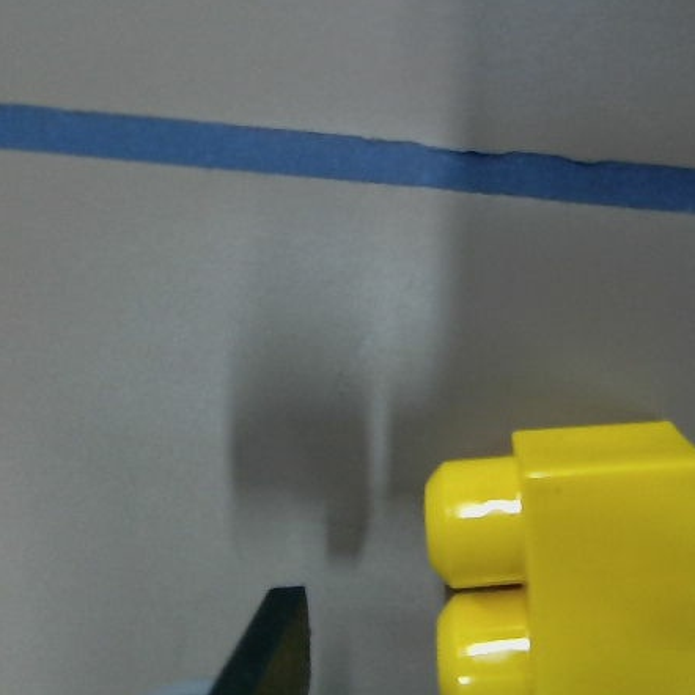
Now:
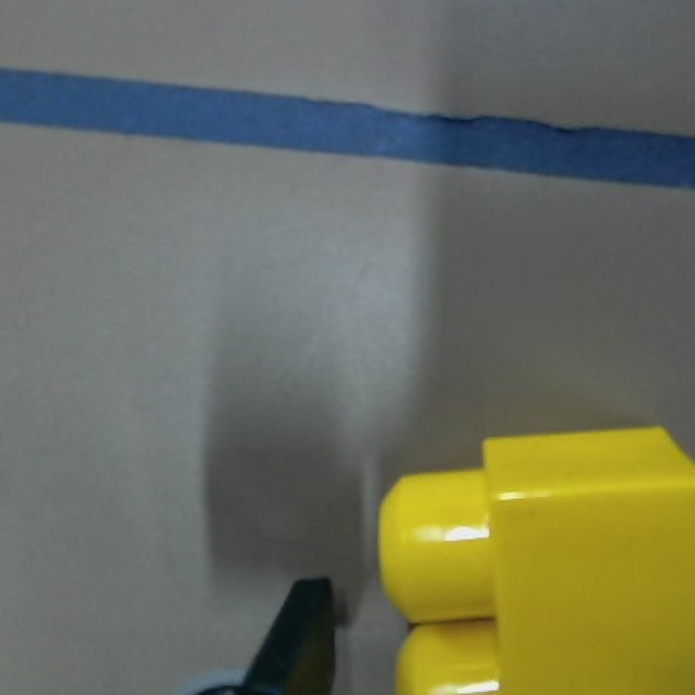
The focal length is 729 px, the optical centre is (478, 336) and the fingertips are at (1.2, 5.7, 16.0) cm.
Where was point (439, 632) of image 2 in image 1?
[476, 598]
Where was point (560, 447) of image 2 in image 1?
[580, 436]
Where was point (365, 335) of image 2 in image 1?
[410, 340]
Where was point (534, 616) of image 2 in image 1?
[561, 582]
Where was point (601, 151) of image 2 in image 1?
[615, 181]
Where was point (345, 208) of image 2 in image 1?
[393, 231]
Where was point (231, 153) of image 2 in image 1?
[297, 184]
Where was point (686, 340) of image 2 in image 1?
[689, 343]
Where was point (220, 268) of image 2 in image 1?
[285, 282]
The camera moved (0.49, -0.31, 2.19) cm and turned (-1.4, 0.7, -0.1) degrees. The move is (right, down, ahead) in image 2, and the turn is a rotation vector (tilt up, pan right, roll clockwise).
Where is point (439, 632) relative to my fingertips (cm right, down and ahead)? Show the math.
In image 1: (476, 598)
Lens distortion: small
Corrected for the turn = (476, 598) rotated by (1.4, -0.7, 0.1) degrees = (467, 578)
Shift in y = 578 - 632 = -54 px
Pixels from centre = 578 - 336 = 242 px
Depth = (focal length * move down - pixels from centre * move ahead) / shift = (729 * (-0.31) - 242 * 2.19) / (-54) = (-225.99 - 529.98) / (-54) = -755.97 / (-54) = 14.0 cm
Right of the camera = (x - centre x) * depth / focal length = (439 - 478) * 14.0 / 729 = -0.7 cm
Down from the camera = (y - centre y) * depth / focal length = (632 - 336) * 14.0 / 729 = 5.7 cm
Offset = (right, down, depth) - fingertips = (-0.7, 5.7, 14.0) - (1.2, 5.7, 16.0) = (-1.9, 0.0, -2.0) cm
Is that point where the fingertips would close? yes
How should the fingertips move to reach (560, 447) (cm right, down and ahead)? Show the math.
In image 1: (580, 436)
Lens distortion: small
Corrected for the turn = (580, 436) rotated by (1.4, -0.7, 0.1) degrees = (570, 418)
Shift in y = 418 - 447 = -29 px
Pixels from centre = 418 - 336 = 82 px
Depth = (focal length * move down - pixels from centre * move ahead) / shift = (729 * (-0.31) - 82 * 2.19) / (-29) = (-225.99 - 179.58) / (-29) = -405.57 / (-29) = 14.0 cm
Right of the camera = (x - centre x) * depth / focal length = (560 - 478) * 14.0 / 729 = 1.6 cm
Down from the camera = (y - centre y) * depth / focal length = (447 - 336) * 14.0 / 729 = 2.1 cm
Offset = (right, down, depth) - fingertips = (1.6, 2.1, 14.0) - (1.2, 5.7, 16.0) = (0.4, -3.6, -2.0) cm
Is that point where the fingertips would close? no
